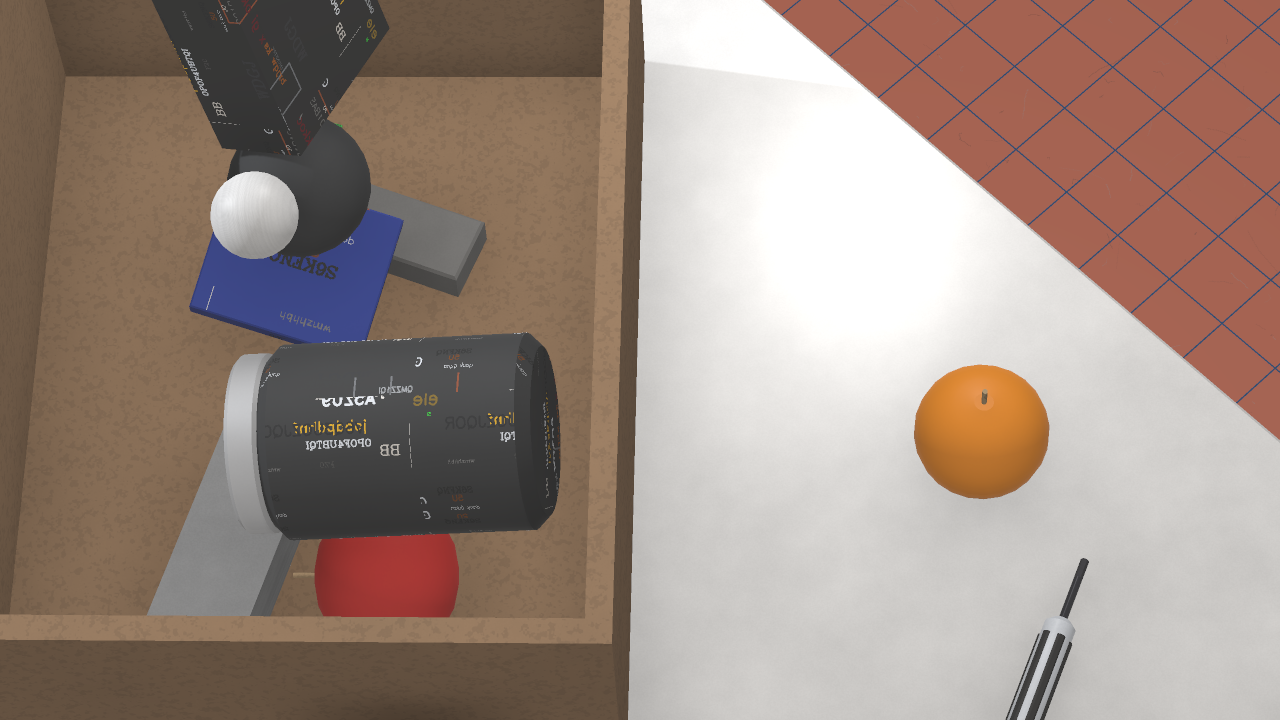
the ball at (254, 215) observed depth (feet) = 6
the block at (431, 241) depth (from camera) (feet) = 7
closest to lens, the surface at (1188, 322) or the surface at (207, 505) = surface at (207, 505)
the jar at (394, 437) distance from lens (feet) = 6
